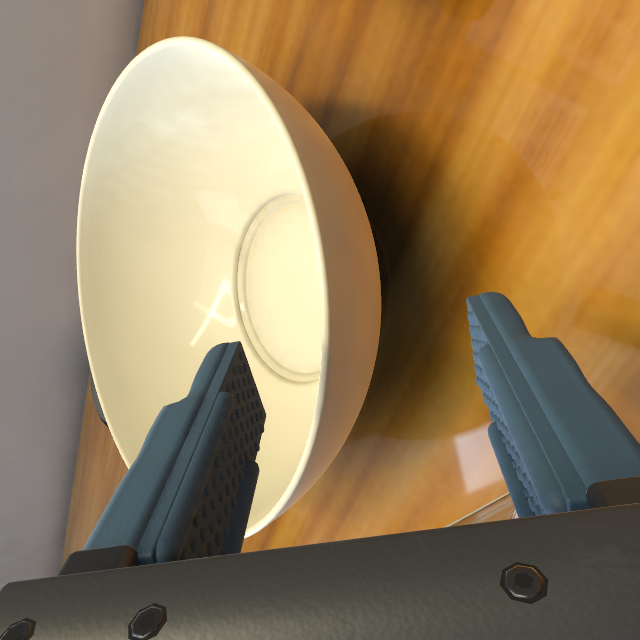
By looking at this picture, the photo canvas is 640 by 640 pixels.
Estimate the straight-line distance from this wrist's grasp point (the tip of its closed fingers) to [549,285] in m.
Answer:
0.11

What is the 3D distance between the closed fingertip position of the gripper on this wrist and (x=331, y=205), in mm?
64

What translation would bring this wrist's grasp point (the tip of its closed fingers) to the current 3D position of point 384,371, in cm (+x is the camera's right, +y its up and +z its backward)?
(2.5, -1.8, -14.2)

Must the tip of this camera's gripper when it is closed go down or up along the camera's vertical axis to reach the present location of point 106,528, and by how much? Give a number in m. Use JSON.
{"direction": "down", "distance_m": 0.025}

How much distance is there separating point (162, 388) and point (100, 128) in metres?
0.17

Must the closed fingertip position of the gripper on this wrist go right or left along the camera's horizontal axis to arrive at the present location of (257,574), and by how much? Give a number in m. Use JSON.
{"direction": "left", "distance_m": 0.019}

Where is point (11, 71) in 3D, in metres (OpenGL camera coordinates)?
(-0.253, 0.204, -0.424)

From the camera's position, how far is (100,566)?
0.08 metres

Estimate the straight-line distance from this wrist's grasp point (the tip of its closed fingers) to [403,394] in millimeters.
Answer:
141

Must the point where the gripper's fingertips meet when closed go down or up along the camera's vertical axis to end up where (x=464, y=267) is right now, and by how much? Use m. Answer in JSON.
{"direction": "up", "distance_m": 0.037}

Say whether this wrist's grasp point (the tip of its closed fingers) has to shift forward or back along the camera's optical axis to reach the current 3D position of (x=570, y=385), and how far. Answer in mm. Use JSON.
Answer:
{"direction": "back", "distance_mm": 56}

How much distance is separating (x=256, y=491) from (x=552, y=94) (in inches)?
9.46

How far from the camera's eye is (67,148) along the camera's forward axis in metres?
0.48

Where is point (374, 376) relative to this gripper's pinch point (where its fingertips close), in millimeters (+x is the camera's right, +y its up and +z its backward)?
(20, -21, -148)

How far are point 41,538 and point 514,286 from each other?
0.83 metres

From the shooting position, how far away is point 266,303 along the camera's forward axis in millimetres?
356

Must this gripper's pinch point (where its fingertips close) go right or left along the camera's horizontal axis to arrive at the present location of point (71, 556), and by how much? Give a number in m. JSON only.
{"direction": "left", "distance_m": 0.053}

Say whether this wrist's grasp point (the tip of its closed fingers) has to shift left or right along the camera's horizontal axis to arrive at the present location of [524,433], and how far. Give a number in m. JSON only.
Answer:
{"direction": "right", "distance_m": 0.024}

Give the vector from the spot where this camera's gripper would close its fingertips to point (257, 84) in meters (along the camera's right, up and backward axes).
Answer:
(-0.035, 0.100, -0.040)

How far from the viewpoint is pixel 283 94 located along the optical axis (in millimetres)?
204
